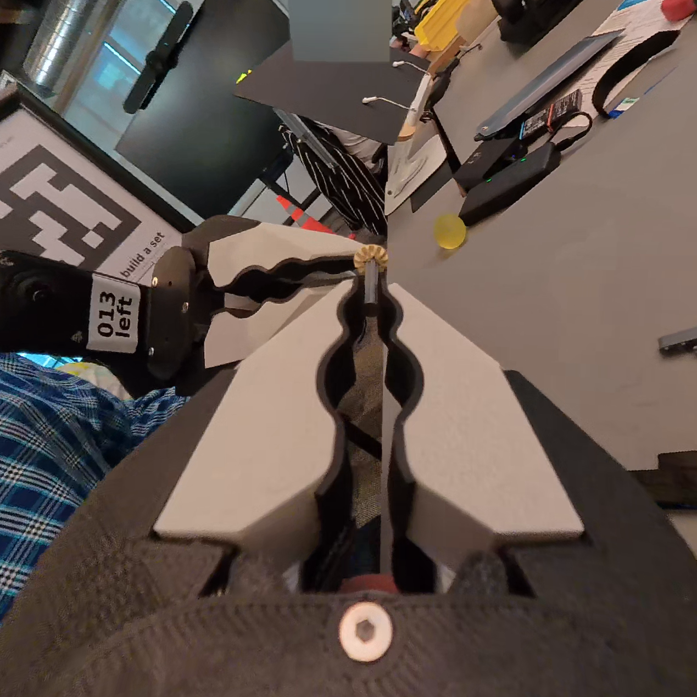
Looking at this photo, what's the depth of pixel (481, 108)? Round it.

33 inches.

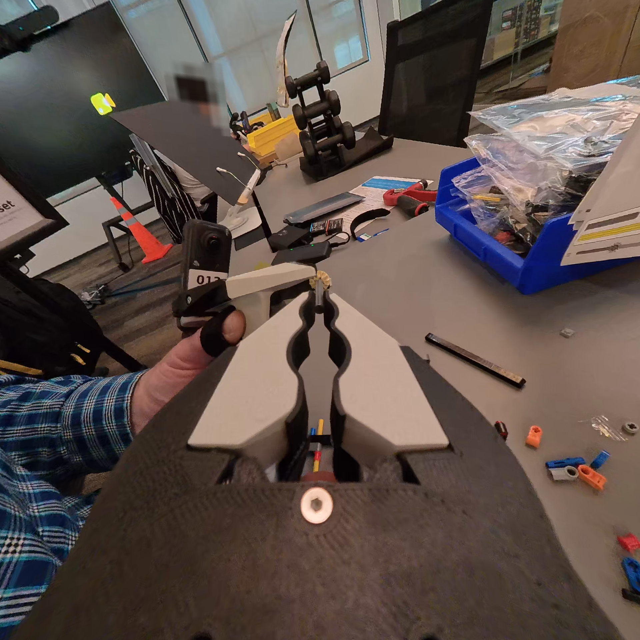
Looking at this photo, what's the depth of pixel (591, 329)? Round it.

10 inches.

